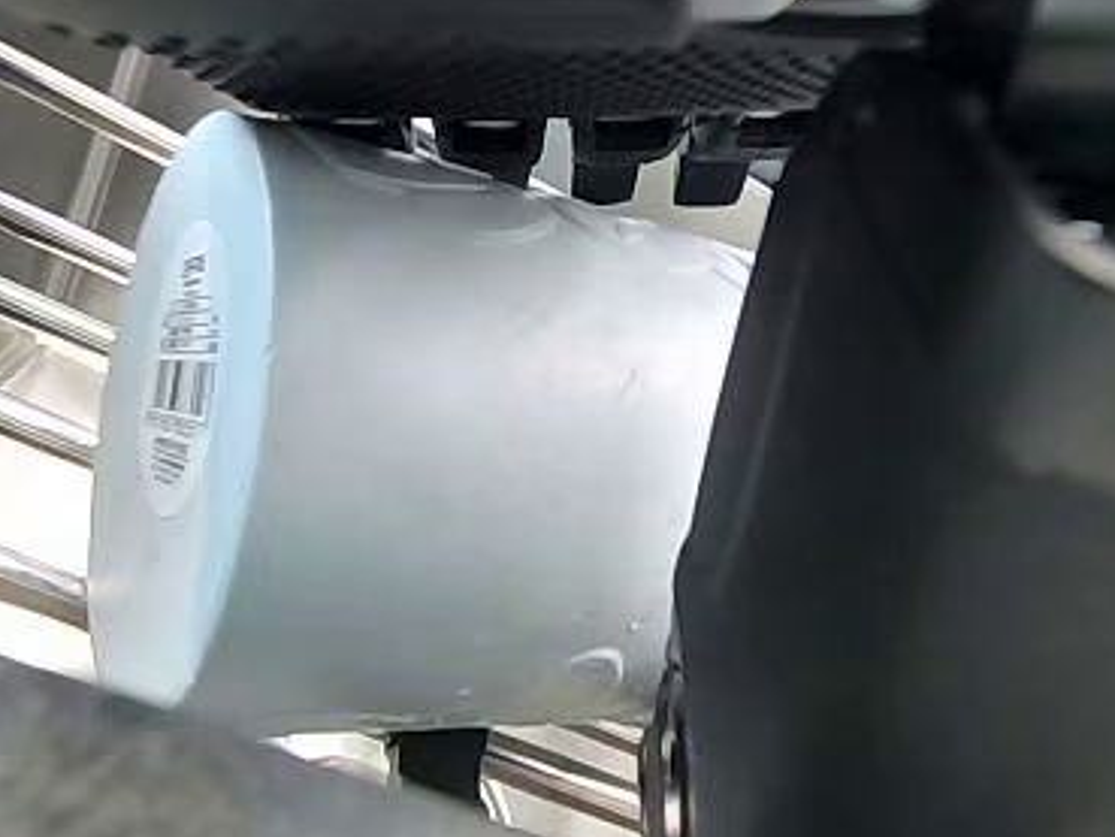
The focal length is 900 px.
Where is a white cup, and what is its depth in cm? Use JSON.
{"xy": [415, 469], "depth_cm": 7.5}
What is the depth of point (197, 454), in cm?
8.0
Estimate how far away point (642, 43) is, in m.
0.062
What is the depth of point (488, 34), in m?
0.062
